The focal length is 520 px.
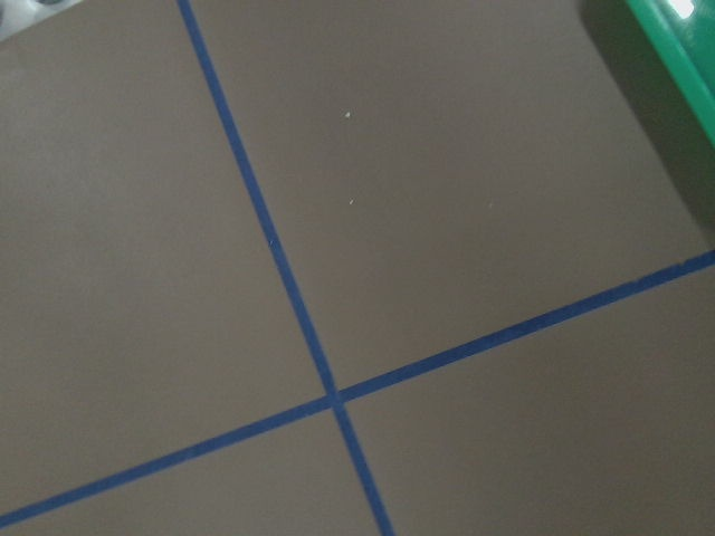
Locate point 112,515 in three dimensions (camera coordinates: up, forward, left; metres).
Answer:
(-0.192, 0.406, 0.192)

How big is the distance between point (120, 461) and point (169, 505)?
52mm

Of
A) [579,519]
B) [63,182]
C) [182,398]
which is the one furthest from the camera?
[63,182]

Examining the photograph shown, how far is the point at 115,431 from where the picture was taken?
41.1 centimetres

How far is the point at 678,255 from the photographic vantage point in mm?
364

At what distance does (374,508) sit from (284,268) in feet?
0.623

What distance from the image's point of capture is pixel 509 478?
0.367 meters

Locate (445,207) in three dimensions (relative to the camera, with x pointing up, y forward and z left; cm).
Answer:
(4.8, 39.0, -6.5)

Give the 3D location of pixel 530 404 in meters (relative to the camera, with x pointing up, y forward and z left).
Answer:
(-0.095, 0.369, -0.122)

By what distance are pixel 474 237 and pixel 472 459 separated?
161 millimetres

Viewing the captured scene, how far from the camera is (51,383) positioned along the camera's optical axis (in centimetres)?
42.2

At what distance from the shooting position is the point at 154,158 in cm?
42.6

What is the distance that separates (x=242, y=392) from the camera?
399mm

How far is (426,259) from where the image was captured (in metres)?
0.389

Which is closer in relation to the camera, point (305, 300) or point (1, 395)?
point (305, 300)

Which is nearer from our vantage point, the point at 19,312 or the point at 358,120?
the point at 358,120

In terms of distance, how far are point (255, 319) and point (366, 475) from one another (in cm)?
14.3

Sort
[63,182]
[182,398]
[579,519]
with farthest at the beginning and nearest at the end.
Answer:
[63,182] → [182,398] → [579,519]

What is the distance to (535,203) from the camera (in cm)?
38.1

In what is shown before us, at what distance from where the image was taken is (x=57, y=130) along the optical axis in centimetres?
44.1

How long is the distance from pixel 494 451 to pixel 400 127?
0.817ft

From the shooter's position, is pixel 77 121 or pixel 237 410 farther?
pixel 77 121

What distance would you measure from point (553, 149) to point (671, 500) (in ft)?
0.842
